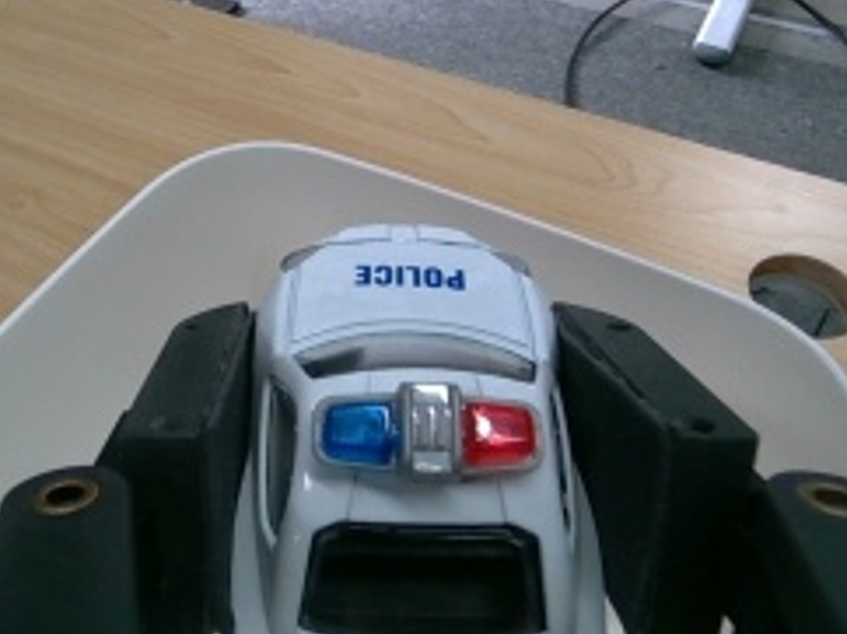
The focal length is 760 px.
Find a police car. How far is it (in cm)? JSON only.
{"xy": [421, 579], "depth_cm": 7.9}
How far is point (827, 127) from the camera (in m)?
1.335
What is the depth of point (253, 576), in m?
0.083
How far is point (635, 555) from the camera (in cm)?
7.7
